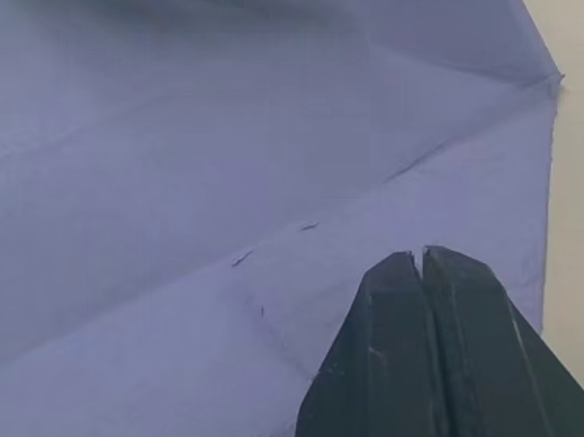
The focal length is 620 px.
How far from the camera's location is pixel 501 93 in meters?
0.118

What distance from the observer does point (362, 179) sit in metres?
0.115

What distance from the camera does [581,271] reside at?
103 millimetres

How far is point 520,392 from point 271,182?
68 mm

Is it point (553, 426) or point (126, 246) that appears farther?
point (126, 246)

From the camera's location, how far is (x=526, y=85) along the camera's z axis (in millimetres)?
118

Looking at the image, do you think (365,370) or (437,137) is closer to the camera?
(365,370)

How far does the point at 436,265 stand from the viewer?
80mm

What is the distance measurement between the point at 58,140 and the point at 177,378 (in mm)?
60

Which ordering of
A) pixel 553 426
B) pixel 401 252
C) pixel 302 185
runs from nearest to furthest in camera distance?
pixel 553 426, pixel 401 252, pixel 302 185

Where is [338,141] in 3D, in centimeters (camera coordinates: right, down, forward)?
(0.9, -1.5, 12.1)

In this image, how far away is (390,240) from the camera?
0.105m

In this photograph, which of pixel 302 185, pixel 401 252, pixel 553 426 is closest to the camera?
pixel 553 426

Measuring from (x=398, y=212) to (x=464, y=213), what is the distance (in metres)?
0.012

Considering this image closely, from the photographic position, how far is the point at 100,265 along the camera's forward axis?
113mm

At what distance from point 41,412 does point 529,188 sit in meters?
0.089

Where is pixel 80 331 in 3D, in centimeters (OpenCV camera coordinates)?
(-3.4, 1.8, 10.6)

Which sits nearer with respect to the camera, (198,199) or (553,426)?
(553,426)

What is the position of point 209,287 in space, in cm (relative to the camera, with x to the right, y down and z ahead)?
(-1.4, 1.2, 10.6)

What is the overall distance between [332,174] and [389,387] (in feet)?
0.198

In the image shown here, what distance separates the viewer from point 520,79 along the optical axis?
118 millimetres

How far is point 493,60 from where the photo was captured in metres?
0.121
